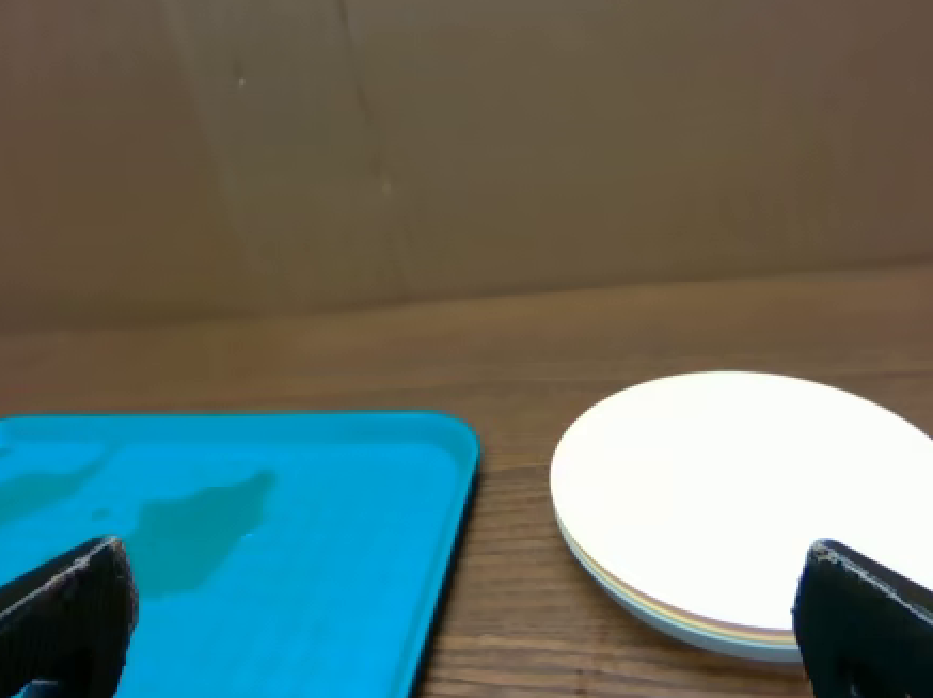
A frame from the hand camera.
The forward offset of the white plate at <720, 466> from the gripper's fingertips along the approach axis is 227 millimeters.
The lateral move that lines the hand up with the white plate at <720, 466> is 134 millimeters right.
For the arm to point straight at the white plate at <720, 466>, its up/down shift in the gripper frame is 148 millimeters down.
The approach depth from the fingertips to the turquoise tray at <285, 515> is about 242 millimeters.
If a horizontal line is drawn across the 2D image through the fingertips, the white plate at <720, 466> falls above it.
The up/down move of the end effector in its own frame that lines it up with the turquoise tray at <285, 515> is 195 millimeters down.
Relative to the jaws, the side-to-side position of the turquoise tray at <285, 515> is 103 millimeters left.
